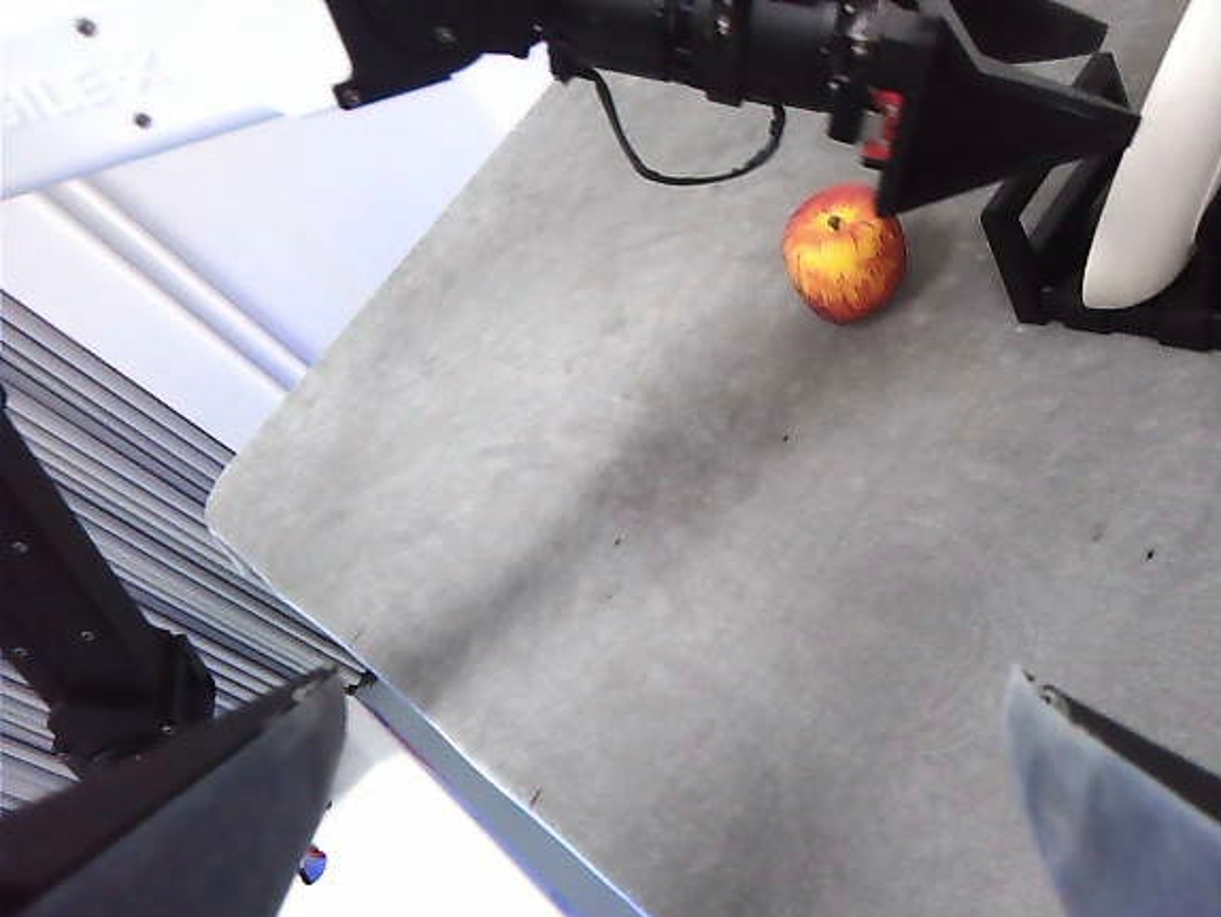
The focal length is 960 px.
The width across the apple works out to 0.07 m.
